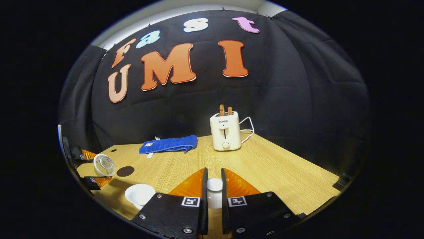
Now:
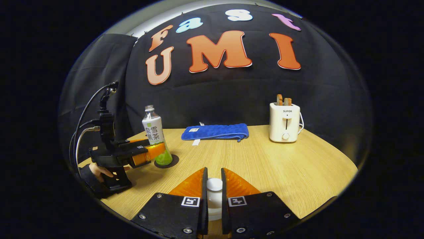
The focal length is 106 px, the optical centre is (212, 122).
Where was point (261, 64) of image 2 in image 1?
[205, 76]
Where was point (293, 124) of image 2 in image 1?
[232, 133]
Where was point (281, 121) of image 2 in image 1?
[219, 132]
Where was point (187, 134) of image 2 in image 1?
[143, 148]
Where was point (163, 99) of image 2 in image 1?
[123, 116]
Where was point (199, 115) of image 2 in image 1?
[155, 130]
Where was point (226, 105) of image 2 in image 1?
[175, 119]
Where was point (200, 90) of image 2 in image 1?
[151, 106]
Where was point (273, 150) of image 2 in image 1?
[215, 159]
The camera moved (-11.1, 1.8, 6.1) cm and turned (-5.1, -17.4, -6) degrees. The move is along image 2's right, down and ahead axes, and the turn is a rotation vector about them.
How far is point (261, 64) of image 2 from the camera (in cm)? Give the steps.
Match in image 1: (205, 76)
Lens distortion: too large to triangulate
Depth ≈ 47.9 cm
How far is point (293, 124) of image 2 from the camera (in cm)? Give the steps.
Match in image 1: (232, 133)
Lens distortion: too large to triangulate
Depth ≈ 32.4 cm
